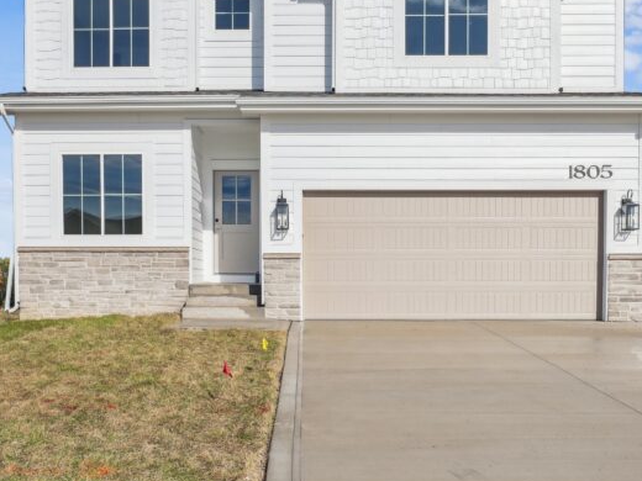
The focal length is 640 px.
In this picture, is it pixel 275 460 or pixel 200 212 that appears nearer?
pixel 275 460

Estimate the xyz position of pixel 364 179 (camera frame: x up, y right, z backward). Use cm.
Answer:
(115, 83, -1196)

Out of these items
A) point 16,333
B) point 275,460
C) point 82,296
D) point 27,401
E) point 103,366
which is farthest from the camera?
point 82,296

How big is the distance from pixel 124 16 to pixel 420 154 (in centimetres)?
667

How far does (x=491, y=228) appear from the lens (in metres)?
12.1

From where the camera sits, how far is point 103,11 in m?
13.0

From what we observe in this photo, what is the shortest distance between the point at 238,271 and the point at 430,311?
421 centimetres

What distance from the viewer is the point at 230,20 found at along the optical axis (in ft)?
43.8

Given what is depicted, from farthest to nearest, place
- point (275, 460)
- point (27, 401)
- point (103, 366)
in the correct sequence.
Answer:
point (103, 366)
point (27, 401)
point (275, 460)

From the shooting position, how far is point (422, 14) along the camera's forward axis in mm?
12659

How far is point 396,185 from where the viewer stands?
39.3 ft

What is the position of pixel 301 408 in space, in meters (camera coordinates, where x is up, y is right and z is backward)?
(-1.62, -0.18, -6.18)

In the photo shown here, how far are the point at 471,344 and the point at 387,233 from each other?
3286mm

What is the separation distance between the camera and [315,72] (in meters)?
13.0

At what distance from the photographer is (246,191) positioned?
13660 mm

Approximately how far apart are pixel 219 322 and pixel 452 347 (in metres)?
4.33

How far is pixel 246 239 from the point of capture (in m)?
13.6

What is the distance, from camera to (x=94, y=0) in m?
13.0

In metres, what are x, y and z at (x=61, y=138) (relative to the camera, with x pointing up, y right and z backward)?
(2.00, -5.08, -12.46)

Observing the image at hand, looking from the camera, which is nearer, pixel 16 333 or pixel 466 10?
pixel 16 333

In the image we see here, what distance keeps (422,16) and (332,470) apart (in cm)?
1031

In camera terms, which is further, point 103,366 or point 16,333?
point 16,333

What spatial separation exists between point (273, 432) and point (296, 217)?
22.3ft
